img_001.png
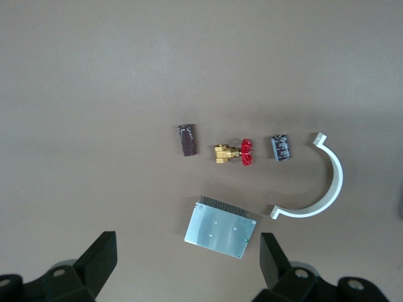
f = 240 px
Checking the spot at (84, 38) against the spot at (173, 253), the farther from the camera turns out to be the spot at (173, 253).
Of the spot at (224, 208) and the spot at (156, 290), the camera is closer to the spot at (224, 208).
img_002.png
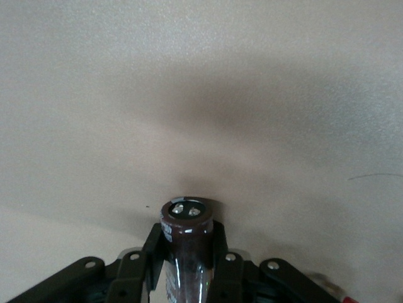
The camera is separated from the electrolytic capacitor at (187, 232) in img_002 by 12.8 cm.
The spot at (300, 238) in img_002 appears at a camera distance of 15.4 cm.
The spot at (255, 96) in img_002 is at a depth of 12.9 cm.
